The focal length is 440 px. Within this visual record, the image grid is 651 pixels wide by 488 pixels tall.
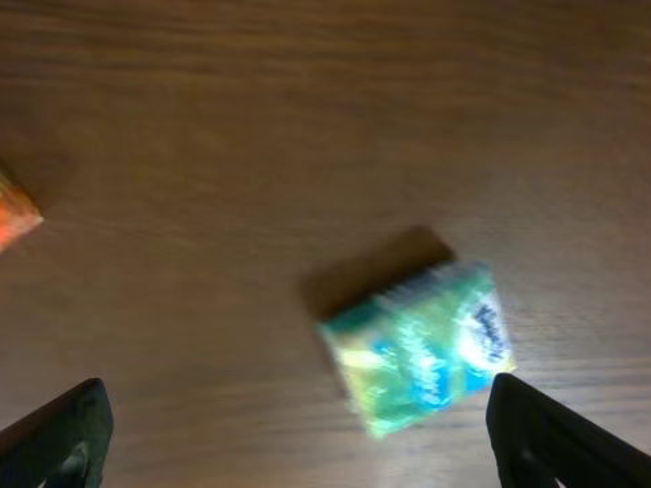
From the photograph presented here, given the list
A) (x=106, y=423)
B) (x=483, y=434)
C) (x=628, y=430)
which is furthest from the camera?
(x=628, y=430)

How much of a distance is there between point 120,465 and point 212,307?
0.283ft

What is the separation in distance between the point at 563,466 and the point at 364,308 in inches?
4.95

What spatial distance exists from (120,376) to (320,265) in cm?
9.9

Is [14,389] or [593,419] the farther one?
[593,419]

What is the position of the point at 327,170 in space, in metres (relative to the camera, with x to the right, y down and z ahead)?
(0.001, -0.031, 0.186)

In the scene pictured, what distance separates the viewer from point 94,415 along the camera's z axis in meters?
0.086

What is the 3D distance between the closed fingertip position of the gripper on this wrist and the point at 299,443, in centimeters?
13.6

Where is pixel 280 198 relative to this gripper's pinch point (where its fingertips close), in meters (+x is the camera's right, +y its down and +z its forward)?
(-0.013, -0.053, 0.089)

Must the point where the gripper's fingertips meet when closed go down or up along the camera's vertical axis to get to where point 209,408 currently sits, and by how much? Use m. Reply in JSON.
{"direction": "down", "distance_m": 0.042}

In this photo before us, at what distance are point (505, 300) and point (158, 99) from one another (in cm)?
18.4

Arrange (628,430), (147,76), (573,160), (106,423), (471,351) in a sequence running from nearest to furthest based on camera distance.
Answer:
(106,423), (147,76), (471,351), (573,160), (628,430)

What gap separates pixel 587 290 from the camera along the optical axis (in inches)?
9.24

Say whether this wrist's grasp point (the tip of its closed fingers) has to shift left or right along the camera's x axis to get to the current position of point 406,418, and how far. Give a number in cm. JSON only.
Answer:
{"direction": "right", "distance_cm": 4.1}

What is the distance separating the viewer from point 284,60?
0.565 feet

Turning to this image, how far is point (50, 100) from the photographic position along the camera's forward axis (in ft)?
0.509

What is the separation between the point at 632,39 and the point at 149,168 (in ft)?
0.728

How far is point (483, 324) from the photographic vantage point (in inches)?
7.39

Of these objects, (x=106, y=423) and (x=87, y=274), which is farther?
(x=87, y=274)

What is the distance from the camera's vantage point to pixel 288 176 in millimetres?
183

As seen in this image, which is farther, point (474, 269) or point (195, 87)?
point (474, 269)

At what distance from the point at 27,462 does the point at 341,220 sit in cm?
14.5

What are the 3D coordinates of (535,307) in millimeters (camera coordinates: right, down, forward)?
(106, 32, 229)

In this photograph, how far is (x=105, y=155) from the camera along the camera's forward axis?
0.537 ft

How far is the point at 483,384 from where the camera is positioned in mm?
196

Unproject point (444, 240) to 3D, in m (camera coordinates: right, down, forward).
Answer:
(0.055, -0.002, 0.207)

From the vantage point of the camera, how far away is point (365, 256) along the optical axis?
7.86 inches
